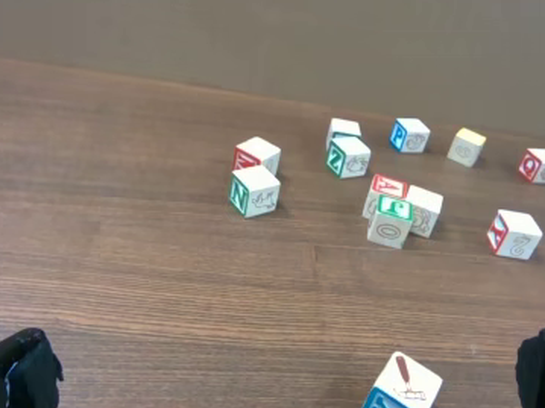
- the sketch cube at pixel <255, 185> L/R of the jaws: left
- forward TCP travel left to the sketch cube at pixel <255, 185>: 281 mm
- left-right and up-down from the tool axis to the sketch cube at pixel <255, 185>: left by 31 mm and down by 105 mm
